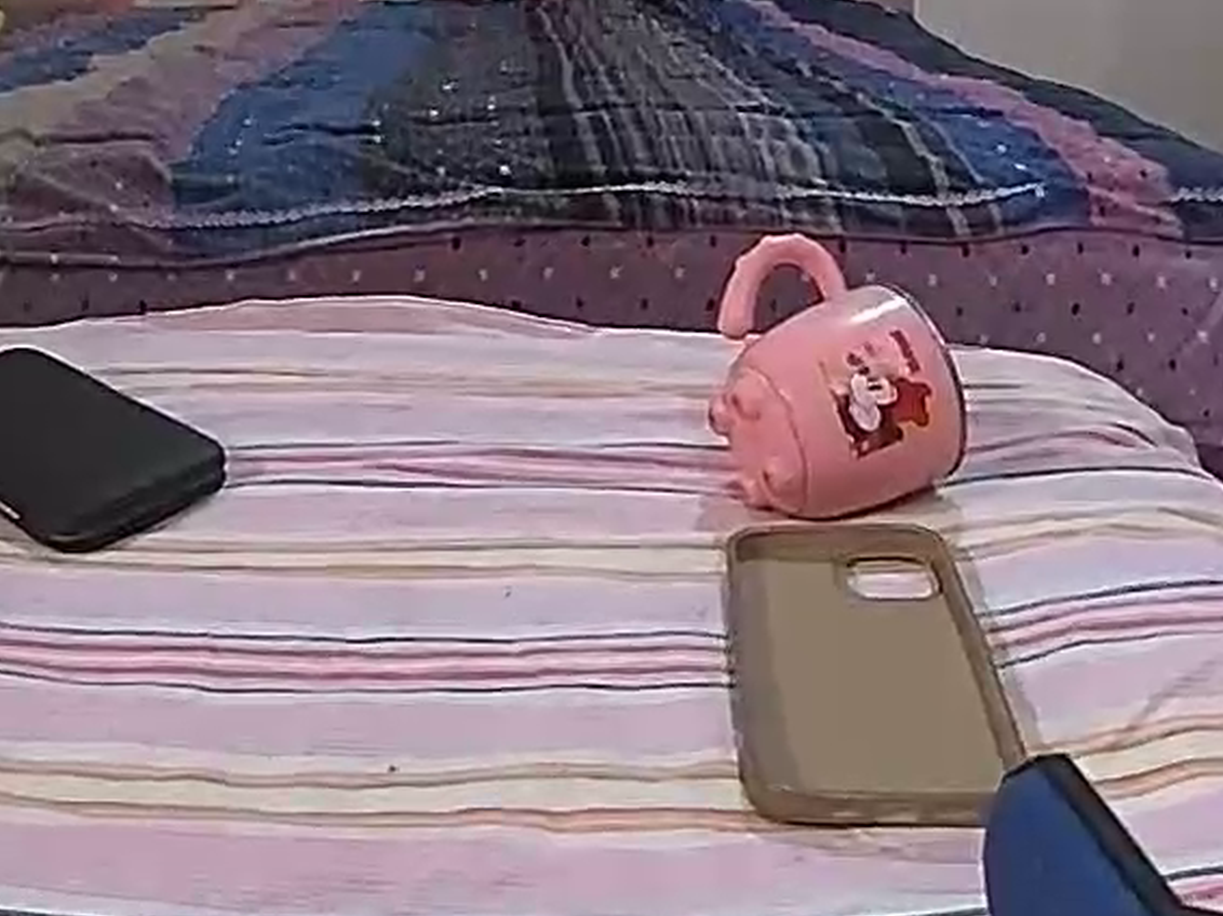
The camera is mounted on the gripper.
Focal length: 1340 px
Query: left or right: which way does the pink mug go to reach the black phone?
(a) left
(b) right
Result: (a) left
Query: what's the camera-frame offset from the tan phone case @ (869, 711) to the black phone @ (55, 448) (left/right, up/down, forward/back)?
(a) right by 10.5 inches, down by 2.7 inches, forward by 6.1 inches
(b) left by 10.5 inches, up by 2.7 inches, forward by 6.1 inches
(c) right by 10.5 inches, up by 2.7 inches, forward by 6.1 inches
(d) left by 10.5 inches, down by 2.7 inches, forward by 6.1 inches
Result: (b) left by 10.5 inches, up by 2.7 inches, forward by 6.1 inches
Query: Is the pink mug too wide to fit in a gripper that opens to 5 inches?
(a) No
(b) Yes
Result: (a) No
